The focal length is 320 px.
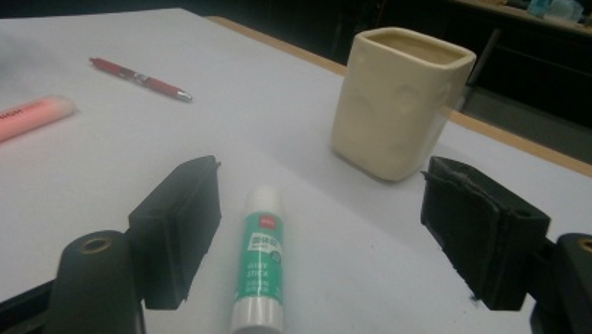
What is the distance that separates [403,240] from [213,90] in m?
0.272

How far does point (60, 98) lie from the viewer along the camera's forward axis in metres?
0.283

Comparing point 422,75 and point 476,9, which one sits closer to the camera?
point 422,75

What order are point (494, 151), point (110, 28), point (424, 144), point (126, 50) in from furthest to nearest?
point (110, 28), point (126, 50), point (494, 151), point (424, 144)

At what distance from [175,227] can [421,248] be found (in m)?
0.198

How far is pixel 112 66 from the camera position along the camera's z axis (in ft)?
1.209

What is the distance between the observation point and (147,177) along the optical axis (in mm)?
241

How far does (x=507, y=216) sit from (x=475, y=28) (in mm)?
1611

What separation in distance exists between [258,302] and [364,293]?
0.071 meters

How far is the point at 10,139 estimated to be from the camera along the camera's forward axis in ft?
0.824

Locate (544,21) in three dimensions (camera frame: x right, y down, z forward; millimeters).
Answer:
(702, -413, 897)

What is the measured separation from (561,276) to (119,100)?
0.364 metres

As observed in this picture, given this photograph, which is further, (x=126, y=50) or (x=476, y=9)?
(x=476, y=9)

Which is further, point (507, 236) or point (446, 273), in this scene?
point (446, 273)

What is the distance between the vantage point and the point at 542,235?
66mm

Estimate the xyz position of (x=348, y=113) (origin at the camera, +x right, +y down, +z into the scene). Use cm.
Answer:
(4.4, -4.6, 27.2)

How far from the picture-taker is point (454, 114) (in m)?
0.467

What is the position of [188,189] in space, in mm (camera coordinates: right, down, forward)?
(-27, 6, 80)

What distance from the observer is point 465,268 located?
0.079m

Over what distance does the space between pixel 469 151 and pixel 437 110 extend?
0.142 m

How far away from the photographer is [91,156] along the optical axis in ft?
0.822

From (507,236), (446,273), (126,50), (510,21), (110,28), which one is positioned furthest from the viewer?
(510,21)

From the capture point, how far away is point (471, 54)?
0.259 m
